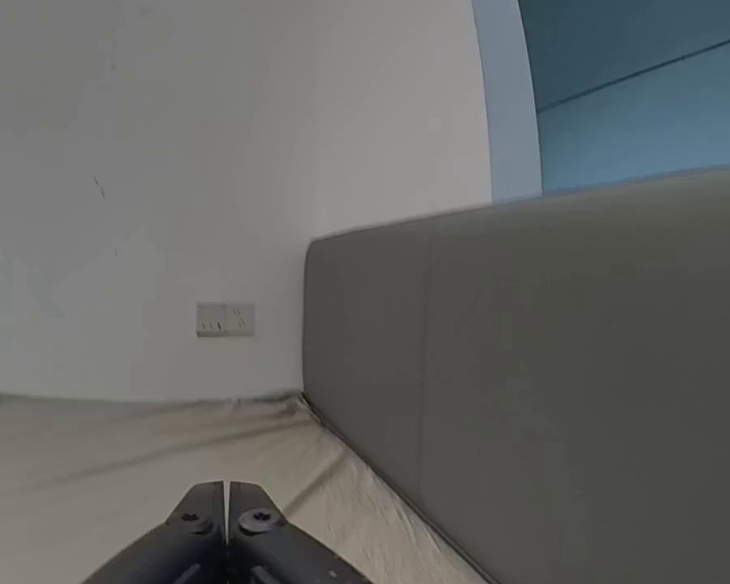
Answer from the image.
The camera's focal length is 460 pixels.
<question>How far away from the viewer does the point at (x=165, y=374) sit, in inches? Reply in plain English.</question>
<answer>The point at (x=165, y=374) appears at a camera distance of 51.0 in.</answer>
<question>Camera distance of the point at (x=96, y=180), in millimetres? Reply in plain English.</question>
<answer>The point at (x=96, y=180) has a depth from the camera of 1180 mm.</answer>
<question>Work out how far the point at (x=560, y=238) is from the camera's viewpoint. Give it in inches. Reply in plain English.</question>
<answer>The z-distance from the camera to the point at (x=560, y=238) is 19.3 in.</answer>
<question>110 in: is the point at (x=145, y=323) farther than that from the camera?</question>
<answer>No</answer>
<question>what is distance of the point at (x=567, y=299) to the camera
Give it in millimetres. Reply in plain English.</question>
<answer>In this image, the depth of the point at (x=567, y=299) is roughly 482 mm.</answer>
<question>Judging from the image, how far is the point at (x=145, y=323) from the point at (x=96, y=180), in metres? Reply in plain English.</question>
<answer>The segment joining the point at (x=145, y=323) and the point at (x=96, y=180) has a length of 0.467 m.</answer>
